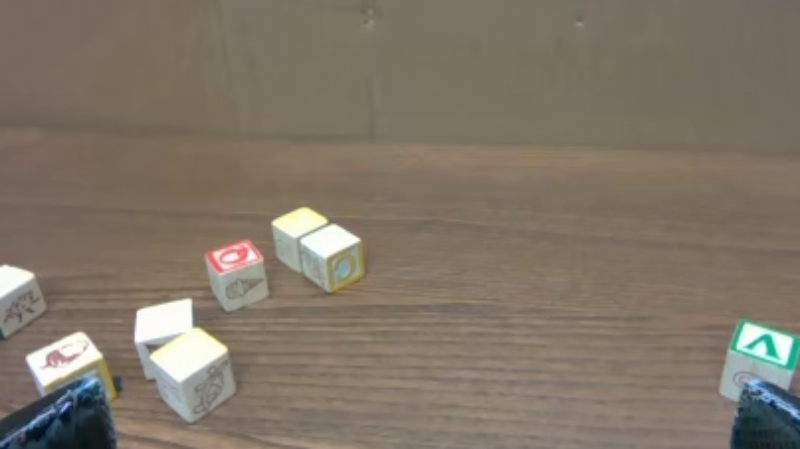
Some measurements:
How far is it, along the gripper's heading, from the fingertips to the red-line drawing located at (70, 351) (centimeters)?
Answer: To be level with the red-line drawing located at (70, 351), the gripper must still advance 19.8 cm.
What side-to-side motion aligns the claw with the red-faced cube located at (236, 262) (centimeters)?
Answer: Lining my fingers up with the red-faced cube located at (236, 262) takes a sideways move of 11.7 cm left.
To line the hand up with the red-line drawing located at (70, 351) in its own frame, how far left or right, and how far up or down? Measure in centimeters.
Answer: Aligning the claw with the red-line drawing located at (70, 351) in the gripper frame takes 18.6 cm left and 15.3 cm down.
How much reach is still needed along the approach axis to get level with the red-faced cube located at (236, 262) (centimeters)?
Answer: The approach depth from the fingertips to the red-faced cube located at (236, 262) is about 27.6 cm.
